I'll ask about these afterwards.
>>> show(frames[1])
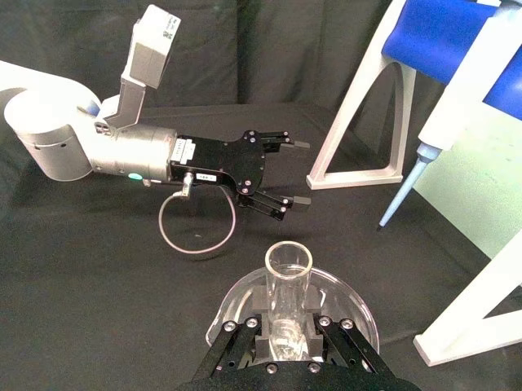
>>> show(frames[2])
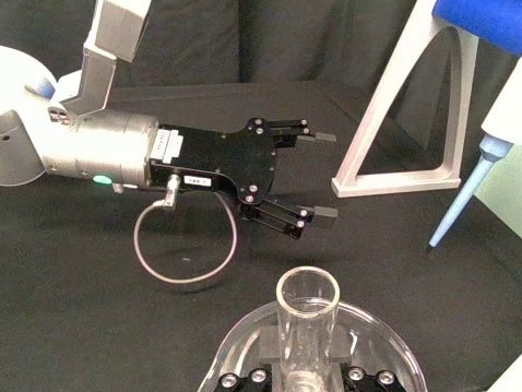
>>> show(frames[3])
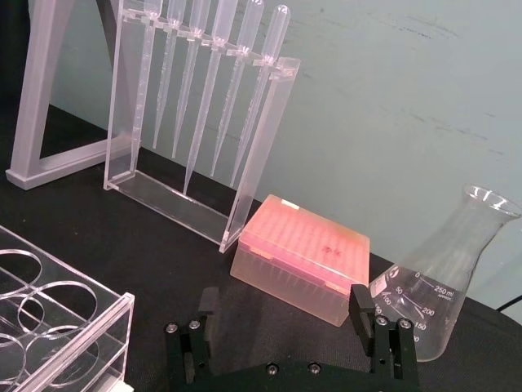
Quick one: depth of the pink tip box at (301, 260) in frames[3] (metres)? 0.272
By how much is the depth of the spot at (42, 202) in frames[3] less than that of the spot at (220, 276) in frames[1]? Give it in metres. 0.052
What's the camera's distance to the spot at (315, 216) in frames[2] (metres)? 0.327
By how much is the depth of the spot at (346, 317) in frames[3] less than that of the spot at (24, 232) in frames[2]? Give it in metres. 0.123
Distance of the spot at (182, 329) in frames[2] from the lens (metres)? 0.343
